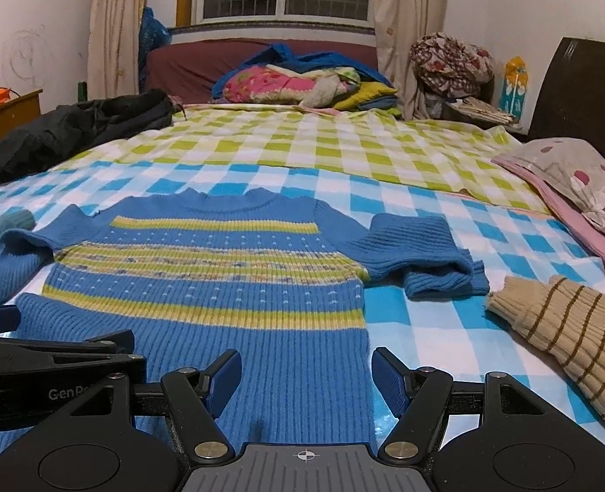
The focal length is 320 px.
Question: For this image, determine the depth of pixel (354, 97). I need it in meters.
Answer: 1.654 meters, roughly.

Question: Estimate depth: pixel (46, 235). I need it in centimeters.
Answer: Maybe 32.1 centimeters.

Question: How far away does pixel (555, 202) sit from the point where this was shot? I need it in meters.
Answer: I'd say 0.599 meters.

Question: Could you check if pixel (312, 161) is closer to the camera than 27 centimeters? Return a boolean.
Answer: False

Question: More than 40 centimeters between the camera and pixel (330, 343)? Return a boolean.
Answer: False

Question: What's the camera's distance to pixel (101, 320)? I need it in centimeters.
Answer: About 24.6 centimeters from the camera.

